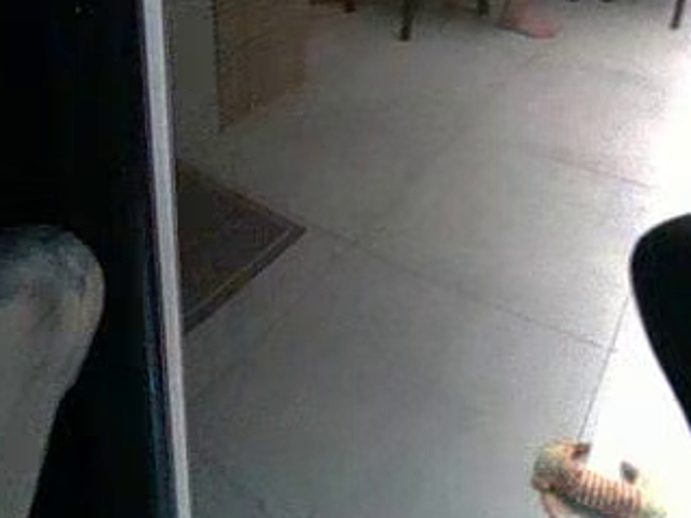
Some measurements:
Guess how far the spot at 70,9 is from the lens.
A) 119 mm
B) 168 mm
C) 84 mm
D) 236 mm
A
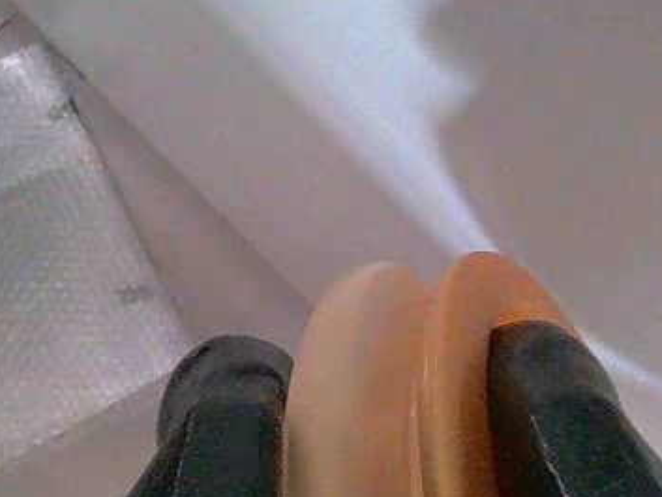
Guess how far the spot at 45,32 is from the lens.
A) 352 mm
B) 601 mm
B
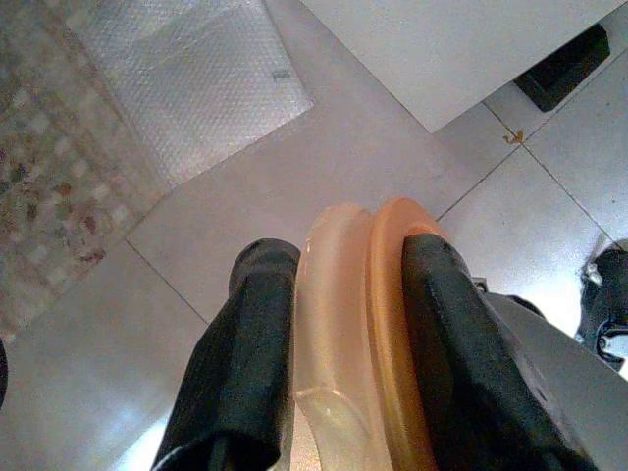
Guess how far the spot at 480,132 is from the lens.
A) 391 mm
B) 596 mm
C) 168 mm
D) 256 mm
B
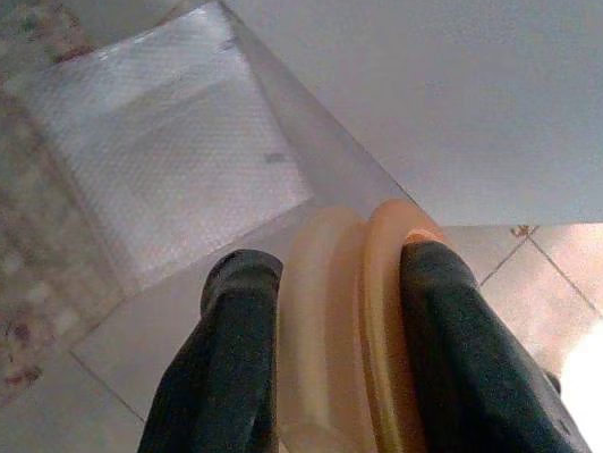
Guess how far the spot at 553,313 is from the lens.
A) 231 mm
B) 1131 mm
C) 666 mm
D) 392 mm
C
